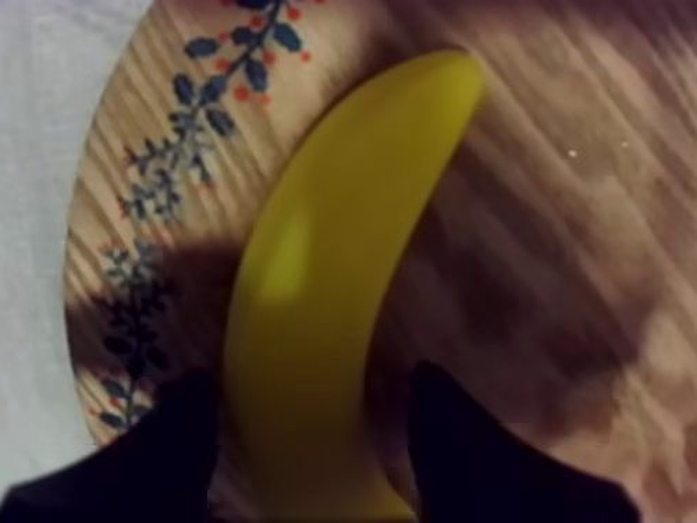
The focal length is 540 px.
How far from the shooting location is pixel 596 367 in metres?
0.138

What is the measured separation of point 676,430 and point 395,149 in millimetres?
128

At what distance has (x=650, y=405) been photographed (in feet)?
0.462

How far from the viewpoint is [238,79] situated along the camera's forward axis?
0.113 metres

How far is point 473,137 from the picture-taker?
121 millimetres

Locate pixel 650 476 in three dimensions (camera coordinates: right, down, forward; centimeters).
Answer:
(10.0, 7.1, 14.8)

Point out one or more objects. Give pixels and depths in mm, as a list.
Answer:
- banana (340, 251): 104 mm

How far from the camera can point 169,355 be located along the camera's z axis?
132 mm

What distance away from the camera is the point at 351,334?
109 mm

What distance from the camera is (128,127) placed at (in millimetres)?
115

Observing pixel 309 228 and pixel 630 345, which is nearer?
pixel 309 228

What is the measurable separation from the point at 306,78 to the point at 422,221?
4.3 cm

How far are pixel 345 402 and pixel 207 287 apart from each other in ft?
0.141

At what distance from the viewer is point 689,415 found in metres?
0.142

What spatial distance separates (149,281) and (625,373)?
0.431ft

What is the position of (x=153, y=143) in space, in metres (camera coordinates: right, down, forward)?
(-0.045, -0.027, 0.117)

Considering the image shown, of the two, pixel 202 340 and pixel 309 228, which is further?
pixel 202 340
